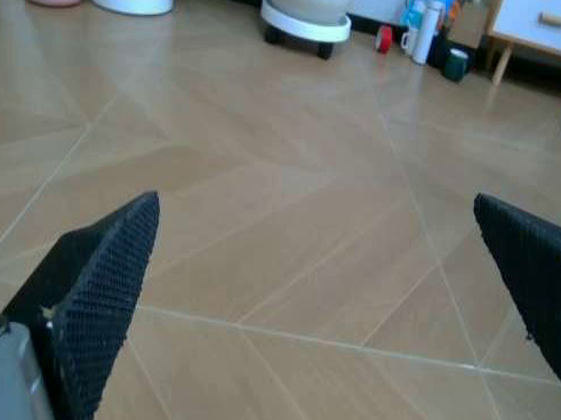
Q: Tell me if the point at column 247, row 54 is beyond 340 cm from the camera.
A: no
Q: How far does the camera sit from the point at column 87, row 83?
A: 102.9 cm
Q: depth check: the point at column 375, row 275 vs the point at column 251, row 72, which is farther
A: the point at column 251, row 72
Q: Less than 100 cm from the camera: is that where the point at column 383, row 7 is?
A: no
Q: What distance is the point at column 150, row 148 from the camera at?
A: 87.4 cm
